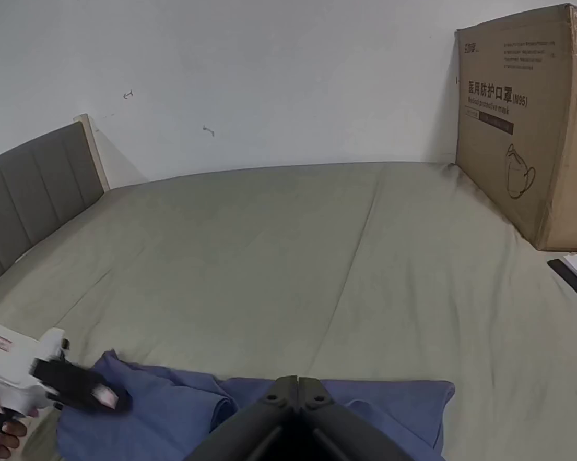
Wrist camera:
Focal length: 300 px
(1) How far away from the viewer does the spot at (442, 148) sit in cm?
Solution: approximately 98.3 centimetres
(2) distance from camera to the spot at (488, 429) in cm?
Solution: approximately 21.4 centimetres
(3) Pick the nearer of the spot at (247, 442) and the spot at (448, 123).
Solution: the spot at (247, 442)
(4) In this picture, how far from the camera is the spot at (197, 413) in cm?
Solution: approximately 25.9 centimetres
